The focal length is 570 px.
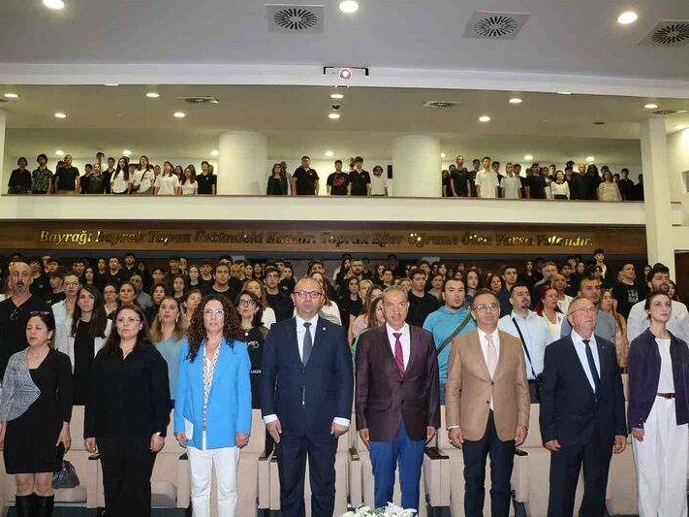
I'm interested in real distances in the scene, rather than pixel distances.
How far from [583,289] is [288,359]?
2950 millimetres

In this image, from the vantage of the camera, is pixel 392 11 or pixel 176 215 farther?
pixel 176 215

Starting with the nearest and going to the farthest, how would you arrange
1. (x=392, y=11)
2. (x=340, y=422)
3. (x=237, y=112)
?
(x=340, y=422), (x=392, y=11), (x=237, y=112)

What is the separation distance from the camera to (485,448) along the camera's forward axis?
3410mm

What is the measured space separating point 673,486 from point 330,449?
210 cm

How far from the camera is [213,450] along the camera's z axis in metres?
3.19

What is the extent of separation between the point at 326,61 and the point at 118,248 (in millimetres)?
6038

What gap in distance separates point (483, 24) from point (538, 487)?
202 inches

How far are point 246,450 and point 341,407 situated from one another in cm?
110

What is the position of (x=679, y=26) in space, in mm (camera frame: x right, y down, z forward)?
(3999, -2763, 6681)

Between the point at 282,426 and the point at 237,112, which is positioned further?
the point at 237,112

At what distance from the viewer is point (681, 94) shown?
27.7 feet

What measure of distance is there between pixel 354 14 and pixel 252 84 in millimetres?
2148

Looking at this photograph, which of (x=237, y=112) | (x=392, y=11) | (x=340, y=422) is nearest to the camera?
(x=340, y=422)

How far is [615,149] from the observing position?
13.6 meters

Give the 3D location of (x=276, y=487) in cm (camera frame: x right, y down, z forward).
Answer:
(-44, 150, 374)

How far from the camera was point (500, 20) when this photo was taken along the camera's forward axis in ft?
21.4

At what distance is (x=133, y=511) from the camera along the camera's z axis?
325 centimetres

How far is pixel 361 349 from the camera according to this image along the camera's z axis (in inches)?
137

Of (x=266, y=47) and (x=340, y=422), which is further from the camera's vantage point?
(x=266, y=47)

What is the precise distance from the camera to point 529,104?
8925 millimetres

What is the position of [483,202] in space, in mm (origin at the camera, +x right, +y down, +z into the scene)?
(2691, -1091, 10971)

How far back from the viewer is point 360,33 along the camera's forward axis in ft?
22.7
